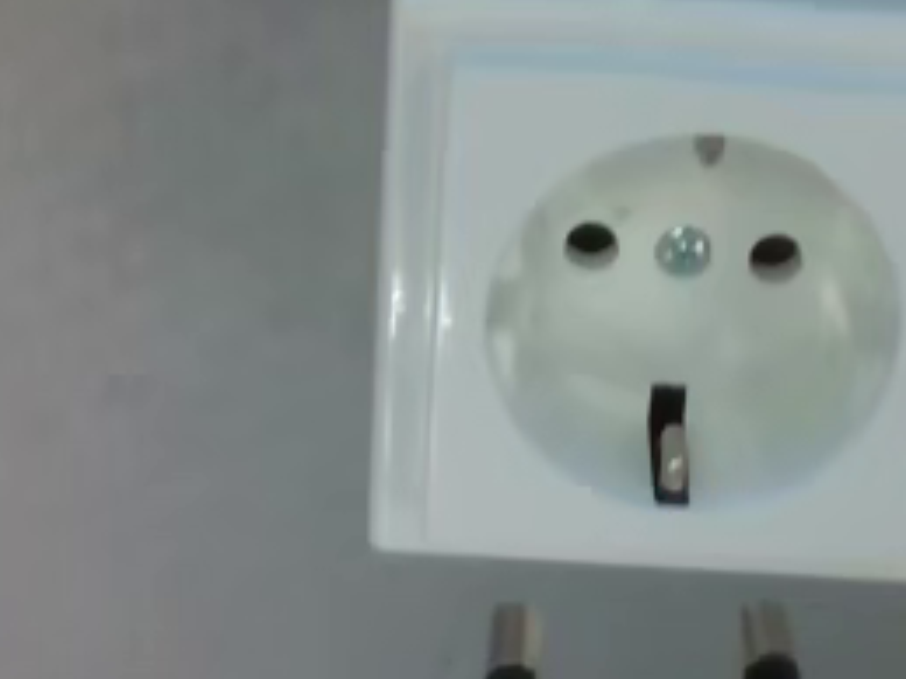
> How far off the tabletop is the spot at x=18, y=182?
0.0 cm
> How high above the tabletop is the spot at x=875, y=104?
5.0 cm
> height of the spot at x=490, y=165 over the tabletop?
5.1 cm
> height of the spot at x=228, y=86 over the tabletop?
0.0 cm
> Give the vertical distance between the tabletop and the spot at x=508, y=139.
5.1 cm
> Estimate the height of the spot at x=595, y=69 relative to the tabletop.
4.9 cm
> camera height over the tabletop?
23.2 cm
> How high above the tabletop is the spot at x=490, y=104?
5.1 cm
